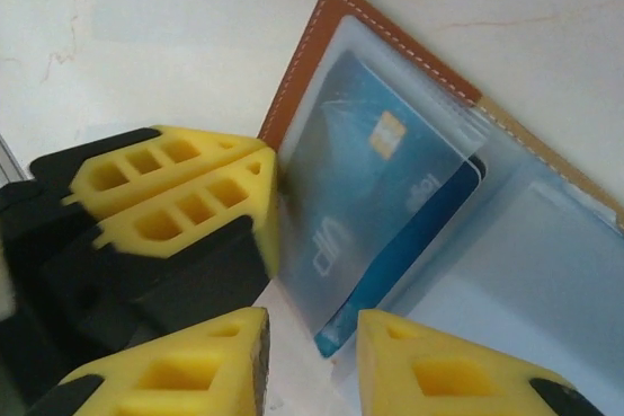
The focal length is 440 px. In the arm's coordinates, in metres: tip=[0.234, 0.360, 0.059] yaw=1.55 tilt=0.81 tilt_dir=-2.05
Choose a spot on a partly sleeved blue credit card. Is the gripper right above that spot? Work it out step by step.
Partly sleeved blue credit card: pixel (372, 205)
Where the gripper would land: (407, 279)
Error right in the picture ~ -0.010 m
Error up in the picture ~ 0.019 m
Picture right, in the arm's axes = (cos(yaw), sin(yaw)) = (cos(1.55), sin(1.55)) = (0.021, 1.000)
Picture up, in the arm's axes = (-sin(yaw), cos(yaw)) = (-1.000, 0.021)
Move = error right * picture right + error up * picture up = -0.010 * (0.021, 1.000) + 0.019 * (-1.000, 0.021) = (-0.019, -0.010) m
New position = tip + move = (0.234, 0.360) + (-0.019, -0.010) = (0.215, 0.350) m
Distance to move = sqrt((-0.019)**2 + (-0.010)**2) = 0.021 m
Lined up (within 0.02 m)? 0.021 >= 0.02, so no
